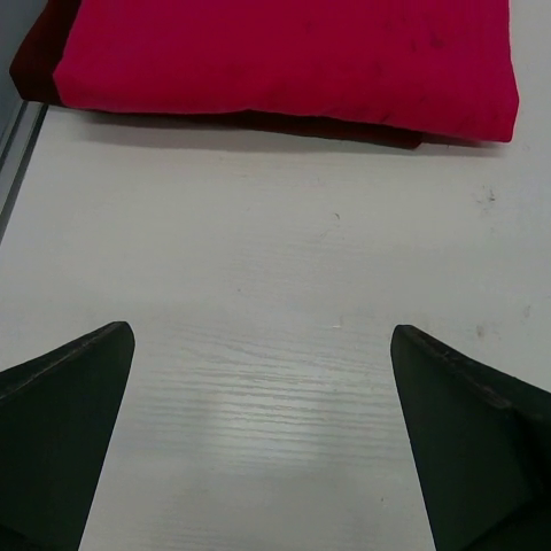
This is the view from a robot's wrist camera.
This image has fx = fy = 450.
aim check on the crimson-red folded cloth t-shirt at pixel (282, 52), tolerance 48 millimeters
Yes or no? yes
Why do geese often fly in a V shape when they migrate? Flying in a V lets each goose save energy by using the lift from the bird ahead.
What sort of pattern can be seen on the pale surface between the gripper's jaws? It has faint, wavy lines that look like wood grain.
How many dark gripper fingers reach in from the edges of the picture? Two fingers
Along the approach axis only, how far from the fingertips to the dark maroon cloth t-shirt at pixel (32, 63), in millimetres? Number only. 193
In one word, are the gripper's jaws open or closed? Open
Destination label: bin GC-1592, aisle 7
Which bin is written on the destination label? Bin GC-1592
